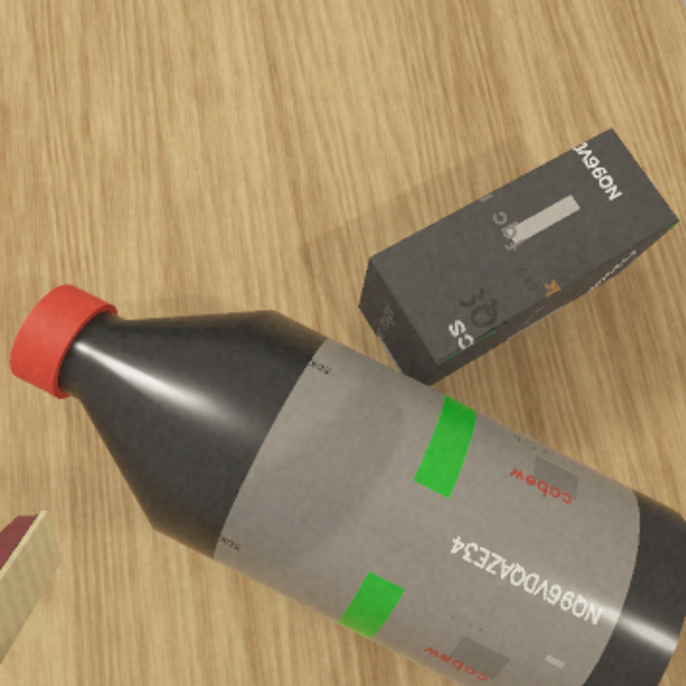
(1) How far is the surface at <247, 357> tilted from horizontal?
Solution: ~23 degrees
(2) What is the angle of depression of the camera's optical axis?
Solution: ~75 degrees
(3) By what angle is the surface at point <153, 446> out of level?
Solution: ~42 degrees
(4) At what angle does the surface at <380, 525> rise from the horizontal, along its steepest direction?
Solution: ~15 degrees
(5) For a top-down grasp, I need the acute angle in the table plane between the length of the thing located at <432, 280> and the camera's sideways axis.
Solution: ~31 degrees
